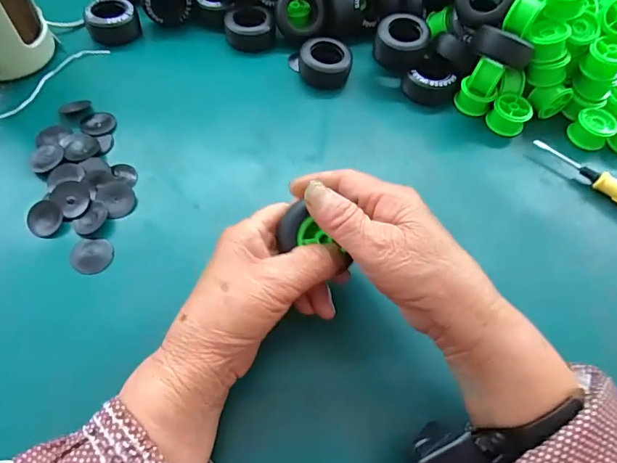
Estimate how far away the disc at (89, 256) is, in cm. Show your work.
Opposite edges: (69, 256), (113, 256)
Real size ≈ 3.1 cm
Apparent size = 113 - 69 = 44 px
Focal length ≈ 430 px
Distance from the camera = focal length * real size / apparent size = 430 * 3.1 / 44 = 30.3 cm
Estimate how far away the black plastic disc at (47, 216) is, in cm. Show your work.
Opposite edges: (44, 199), (44, 238)
Real size ≈ 2.8 cm
Apparent size = 238 - 199 = 39 px
Distance from the camera = focal length * real size / apparent size = 430 * 2.8 / 39 = 30.9 cm
